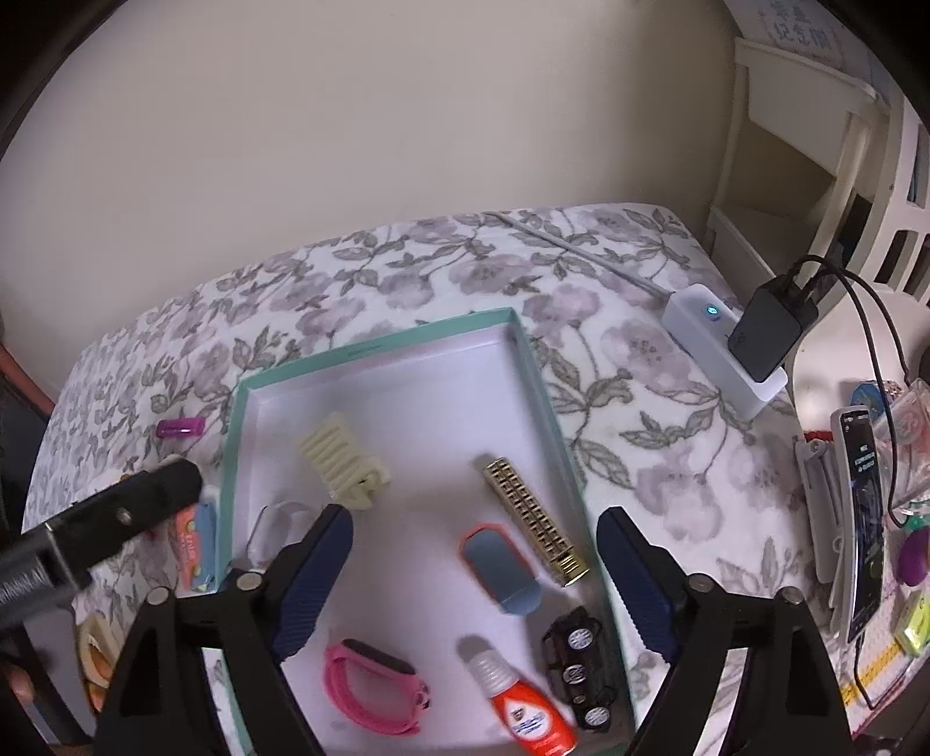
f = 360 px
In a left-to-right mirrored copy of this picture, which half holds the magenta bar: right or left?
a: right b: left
a
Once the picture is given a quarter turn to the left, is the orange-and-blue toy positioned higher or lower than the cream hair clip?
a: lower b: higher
a
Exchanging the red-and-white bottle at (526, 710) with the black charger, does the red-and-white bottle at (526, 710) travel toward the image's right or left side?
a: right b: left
a
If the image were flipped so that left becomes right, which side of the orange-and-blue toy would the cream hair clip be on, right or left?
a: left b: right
a
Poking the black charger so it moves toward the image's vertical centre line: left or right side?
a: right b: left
a
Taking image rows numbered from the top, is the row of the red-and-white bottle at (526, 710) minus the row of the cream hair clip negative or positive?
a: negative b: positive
b
